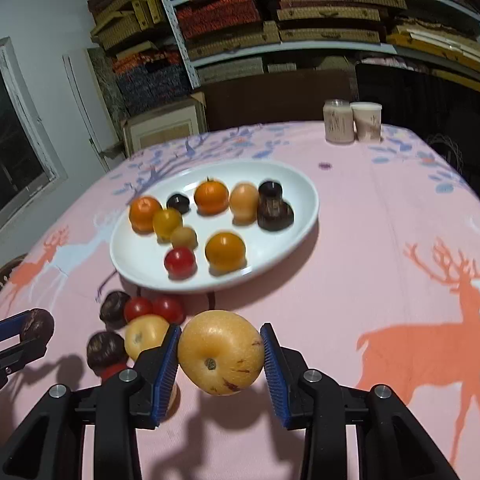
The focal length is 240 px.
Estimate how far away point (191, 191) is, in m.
0.367
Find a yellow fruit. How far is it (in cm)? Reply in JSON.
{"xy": [220, 352], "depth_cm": 9.8}
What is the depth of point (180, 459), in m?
0.130
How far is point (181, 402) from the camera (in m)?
0.163
